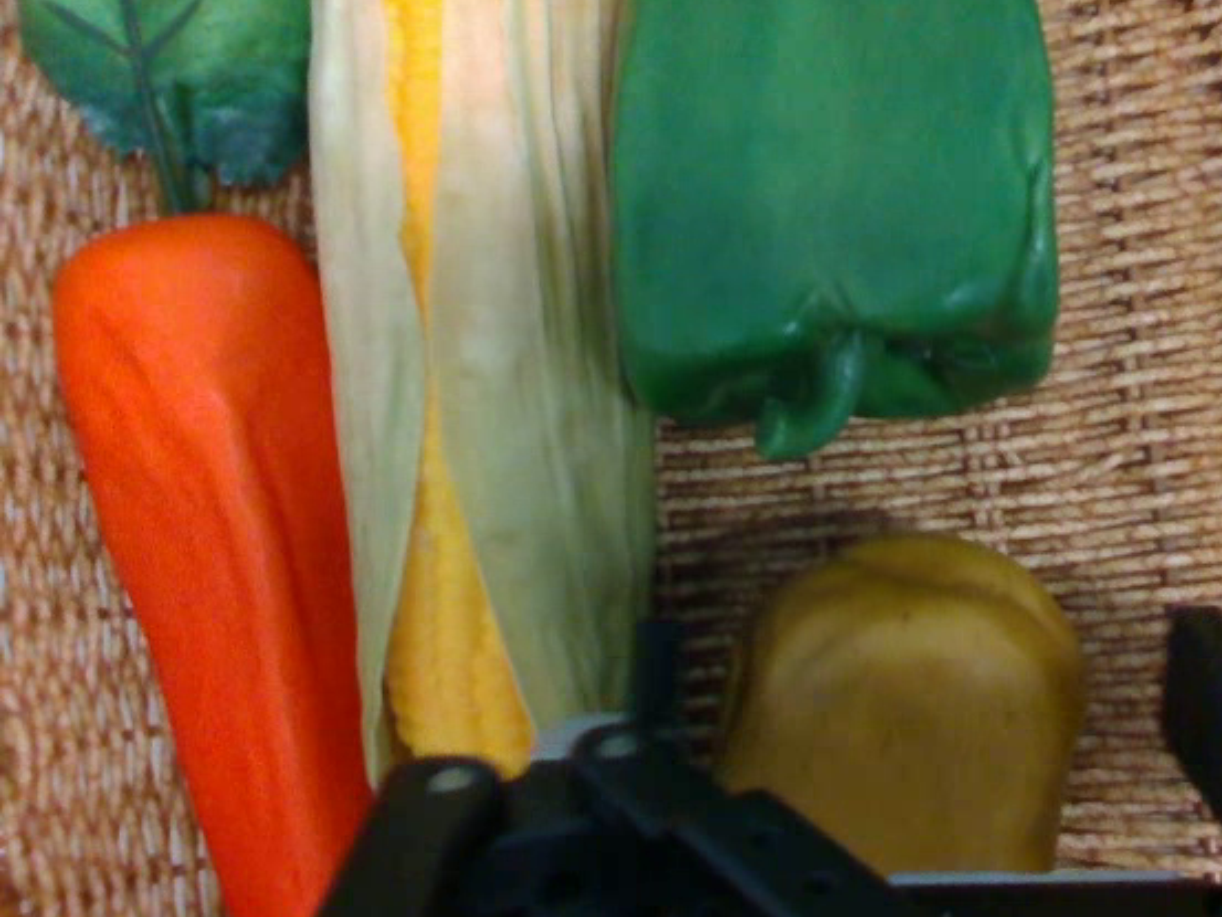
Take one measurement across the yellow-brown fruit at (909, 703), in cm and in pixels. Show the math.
Actual size ≈ 5.0 cm
Opposite edges: (735, 668), (1077, 738)
Size in pixels = sqrt((1077 - 735)^2 + (738 - 668)^2) = 349 px
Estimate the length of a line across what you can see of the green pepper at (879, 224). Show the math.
Actual size ≈ 6.0 cm
Opposite edges: (613, 224), (1052, 224)
Size in pixels = 1052 - 613 = 439 px
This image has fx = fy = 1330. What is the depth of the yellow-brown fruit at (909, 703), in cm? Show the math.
Distance = focal length * actual size / size in pixels = 1330 * 5.0 / 349 = 19.1 cm
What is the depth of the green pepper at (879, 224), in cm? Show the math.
Distance = focal length * actual size / size in pixels = 1330 * 6.0 / 439 = 18.2 cm
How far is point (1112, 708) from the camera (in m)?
0.227
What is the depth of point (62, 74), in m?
0.215
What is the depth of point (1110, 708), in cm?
22.7
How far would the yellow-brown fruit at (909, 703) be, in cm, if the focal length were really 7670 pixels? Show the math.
Distance = focal length * actual size / size in pixels = 7670 * 5.0 / 349 = 109.9 cm
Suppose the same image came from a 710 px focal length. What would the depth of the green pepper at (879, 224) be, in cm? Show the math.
Distance = focal length * actual size / size in pixels = 710 * 6.0 / 439 = 9.7 cm
